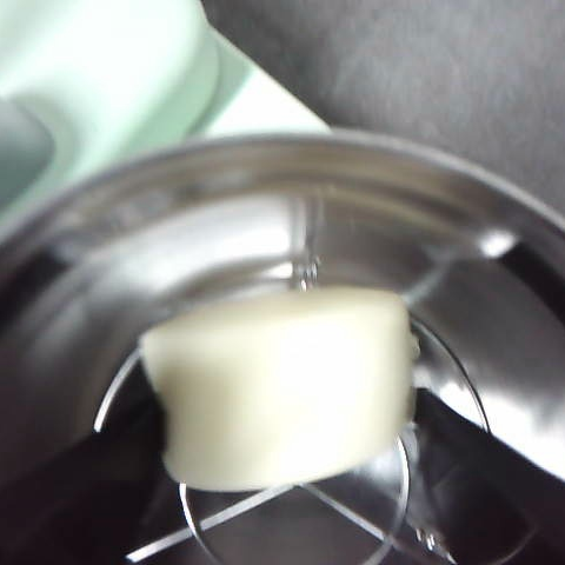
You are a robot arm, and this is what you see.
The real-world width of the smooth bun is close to 3.6 cm.
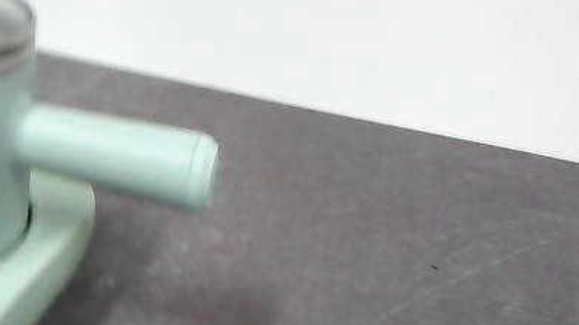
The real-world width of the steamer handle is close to 3.0 cm.
